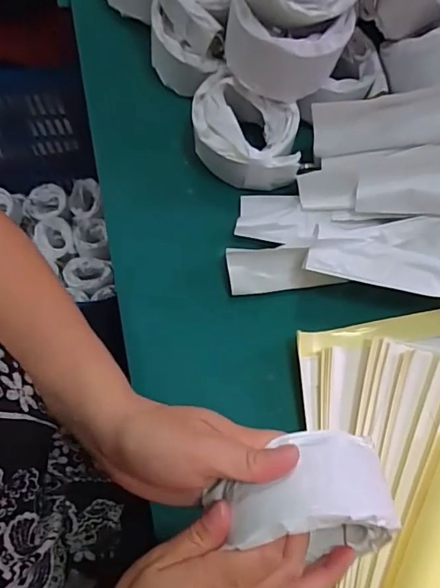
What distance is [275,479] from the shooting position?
0.804ft

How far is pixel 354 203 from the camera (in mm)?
438

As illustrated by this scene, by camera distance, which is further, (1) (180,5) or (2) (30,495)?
(1) (180,5)

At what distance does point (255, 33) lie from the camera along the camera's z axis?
0.42 m

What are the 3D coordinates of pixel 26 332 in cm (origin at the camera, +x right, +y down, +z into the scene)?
(-12.0, 2.9, 30.7)

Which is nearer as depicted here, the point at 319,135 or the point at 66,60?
the point at 319,135

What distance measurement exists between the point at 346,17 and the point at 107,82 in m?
0.27

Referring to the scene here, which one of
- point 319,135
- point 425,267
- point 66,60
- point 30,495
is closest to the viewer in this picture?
point 30,495

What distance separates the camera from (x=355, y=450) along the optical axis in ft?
0.86

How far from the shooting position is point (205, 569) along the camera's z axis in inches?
9.36

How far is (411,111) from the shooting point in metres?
0.42

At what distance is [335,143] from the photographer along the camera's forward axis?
1.486ft

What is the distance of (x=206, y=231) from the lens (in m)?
0.47

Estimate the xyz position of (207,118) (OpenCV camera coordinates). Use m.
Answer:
(-0.010, -0.146, 0.462)

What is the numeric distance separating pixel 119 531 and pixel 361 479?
0.29 m

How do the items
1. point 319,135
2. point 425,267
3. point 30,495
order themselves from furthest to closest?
point 319,135, point 425,267, point 30,495

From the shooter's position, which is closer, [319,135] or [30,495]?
[30,495]

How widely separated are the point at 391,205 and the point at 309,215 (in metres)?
0.07

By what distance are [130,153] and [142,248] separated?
11.7 centimetres

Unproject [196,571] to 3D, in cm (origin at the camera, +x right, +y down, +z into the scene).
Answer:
(-1.3, 15.1, 23.9)

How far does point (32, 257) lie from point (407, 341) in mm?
304

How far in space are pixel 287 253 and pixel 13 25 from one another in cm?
83.3

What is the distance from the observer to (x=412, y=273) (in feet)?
1.30
